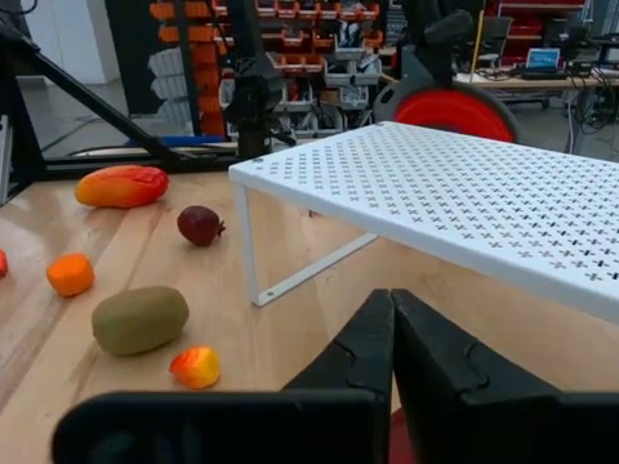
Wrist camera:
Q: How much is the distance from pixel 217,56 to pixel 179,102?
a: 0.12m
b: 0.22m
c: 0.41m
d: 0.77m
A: c
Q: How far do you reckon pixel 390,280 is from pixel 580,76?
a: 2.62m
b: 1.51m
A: a
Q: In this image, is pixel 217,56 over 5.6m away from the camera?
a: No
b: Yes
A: a
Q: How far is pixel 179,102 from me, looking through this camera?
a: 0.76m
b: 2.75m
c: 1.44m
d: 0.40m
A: b
